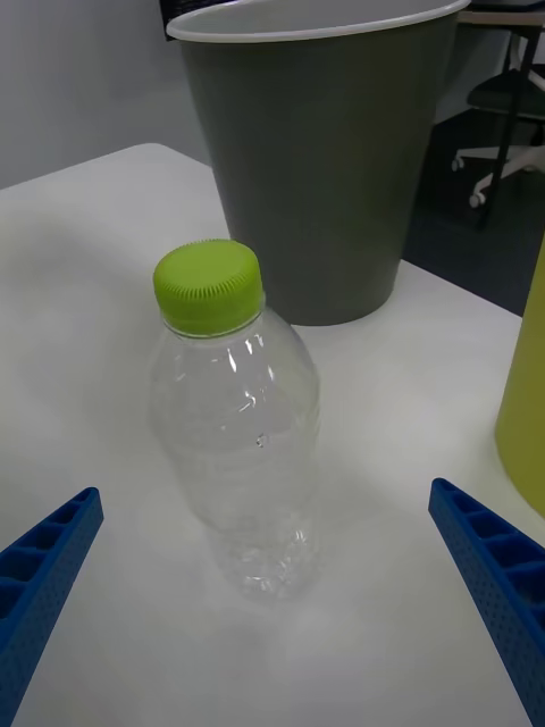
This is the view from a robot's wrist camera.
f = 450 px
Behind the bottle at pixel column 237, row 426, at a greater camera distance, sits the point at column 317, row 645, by 95 millimetres.
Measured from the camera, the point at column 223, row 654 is 234 millimetres away.
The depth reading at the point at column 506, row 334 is 386 millimetres.
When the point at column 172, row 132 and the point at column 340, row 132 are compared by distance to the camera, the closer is the point at column 340, row 132.
